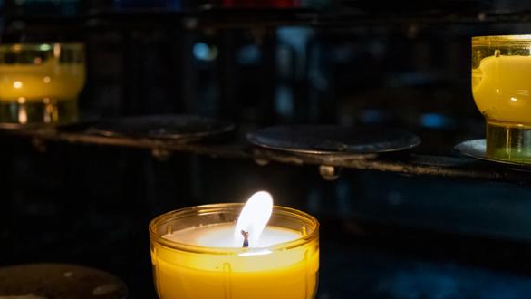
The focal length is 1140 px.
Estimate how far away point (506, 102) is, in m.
0.483
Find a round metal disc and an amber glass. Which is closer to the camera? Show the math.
Round metal disc: at (333, 139), depth ≈ 55.1 cm
Amber glass: at (36, 81), depth ≈ 62.2 cm
Comparison: 55.1 < 62.2
Answer: round metal disc
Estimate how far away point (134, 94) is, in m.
0.733
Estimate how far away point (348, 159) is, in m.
0.526
